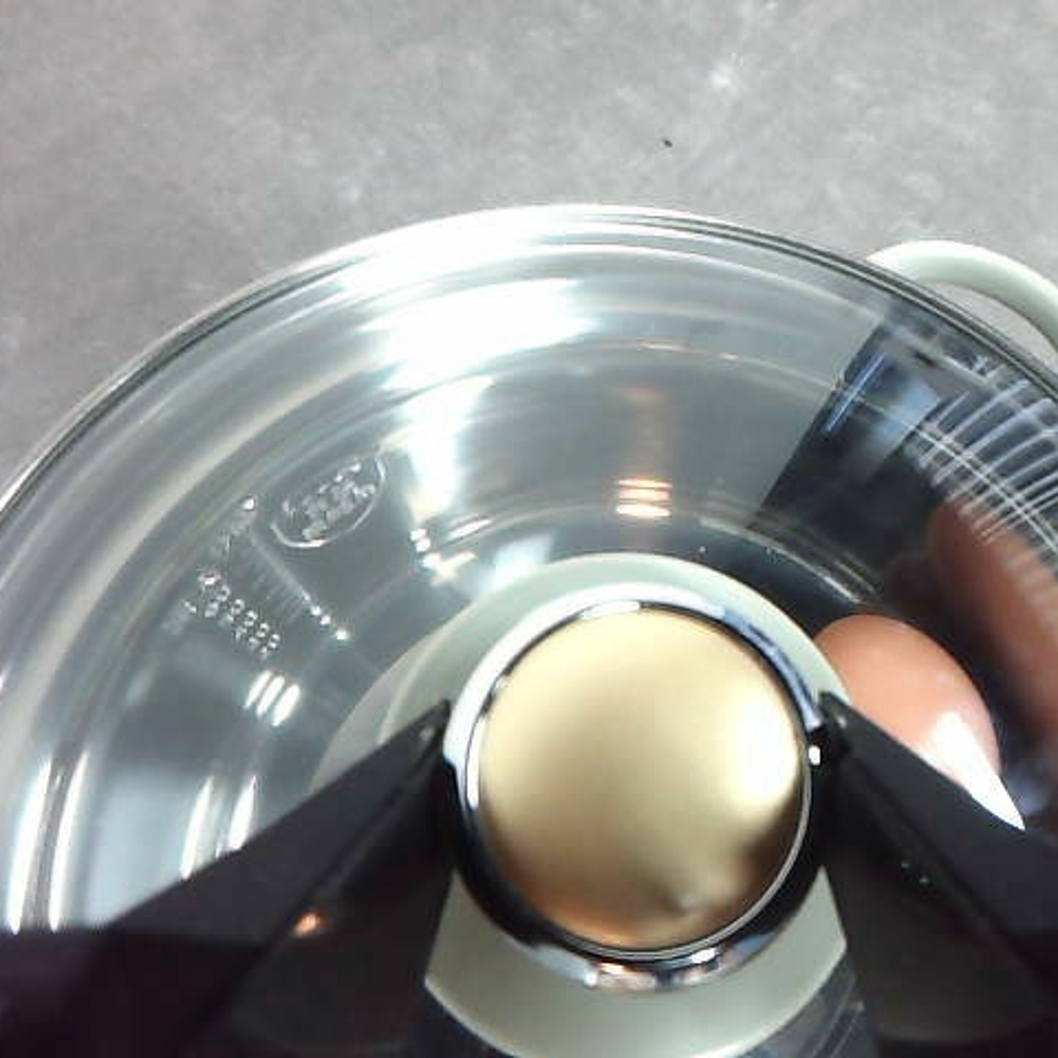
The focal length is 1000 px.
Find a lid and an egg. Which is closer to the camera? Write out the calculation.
Lid: pixel (353, 505), depth ≈ 21.8 cm
Egg: pixel (911, 688), depth ≈ 24.1 cm
Comparison: 21.8 < 24.1
Closer: lid
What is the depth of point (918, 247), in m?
0.241
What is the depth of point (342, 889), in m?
0.086
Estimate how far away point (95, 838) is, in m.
0.190
